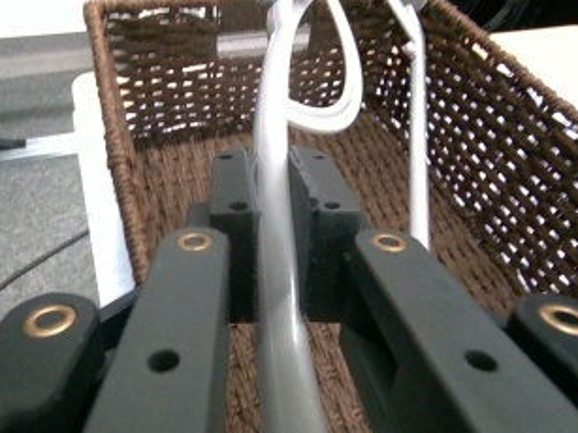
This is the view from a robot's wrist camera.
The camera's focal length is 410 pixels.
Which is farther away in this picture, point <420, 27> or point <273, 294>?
Looks like point <420, 27>.

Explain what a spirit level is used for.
A spirit level is used to check whether a surface is perfectly horizontal or vertical.

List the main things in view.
A dark gripper, white rod-like pieces, a brown woven basket and a grey surface are in view.

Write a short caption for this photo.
Gripper at work over a wicker basket

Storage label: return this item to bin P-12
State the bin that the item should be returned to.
Bin P-12

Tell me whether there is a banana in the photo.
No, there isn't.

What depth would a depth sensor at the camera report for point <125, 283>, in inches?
10.1 inches, roughly.

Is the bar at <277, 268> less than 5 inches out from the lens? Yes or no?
yes

